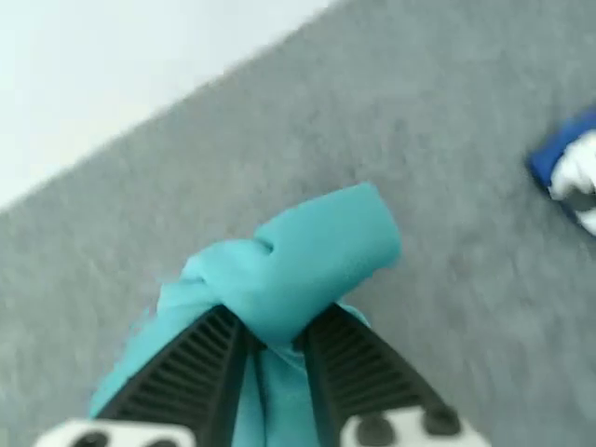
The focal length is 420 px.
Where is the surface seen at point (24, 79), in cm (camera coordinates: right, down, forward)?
(-21.3, -11.4, 32.9)

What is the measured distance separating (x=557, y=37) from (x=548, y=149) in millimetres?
129

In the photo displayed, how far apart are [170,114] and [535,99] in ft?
1.011

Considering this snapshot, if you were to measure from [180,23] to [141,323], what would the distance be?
0.246 m

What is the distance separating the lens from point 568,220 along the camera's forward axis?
0.938 ft

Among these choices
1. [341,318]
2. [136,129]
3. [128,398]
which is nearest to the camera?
[128,398]

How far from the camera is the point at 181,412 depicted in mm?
82

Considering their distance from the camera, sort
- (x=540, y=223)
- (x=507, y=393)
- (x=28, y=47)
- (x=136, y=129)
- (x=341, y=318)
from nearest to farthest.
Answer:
1. (x=341, y=318)
2. (x=507, y=393)
3. (x=540, y=223)
4. (x=28, y=47)
5. (x=136, y=129)

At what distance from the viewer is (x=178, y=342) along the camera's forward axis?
10.3cm

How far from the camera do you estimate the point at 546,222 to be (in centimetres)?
28.8

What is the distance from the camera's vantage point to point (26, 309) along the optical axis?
319 millimetres

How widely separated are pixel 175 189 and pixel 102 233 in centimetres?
6.7

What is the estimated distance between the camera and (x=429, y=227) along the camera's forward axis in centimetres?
30.0

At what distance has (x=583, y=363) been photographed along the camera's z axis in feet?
0.816

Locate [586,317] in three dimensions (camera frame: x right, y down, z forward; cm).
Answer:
(17.8, 5.7, 25.9)

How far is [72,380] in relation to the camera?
290mm

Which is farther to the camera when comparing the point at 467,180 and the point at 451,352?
the point at 467,180

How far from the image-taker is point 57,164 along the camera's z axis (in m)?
0.386

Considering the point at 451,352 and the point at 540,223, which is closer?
the point at 451,352

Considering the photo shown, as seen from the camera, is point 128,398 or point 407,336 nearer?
point 128,398

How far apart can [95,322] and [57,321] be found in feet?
0.101

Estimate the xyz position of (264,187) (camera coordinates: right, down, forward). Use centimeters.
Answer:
(-2.6, -3.0, 33.6)
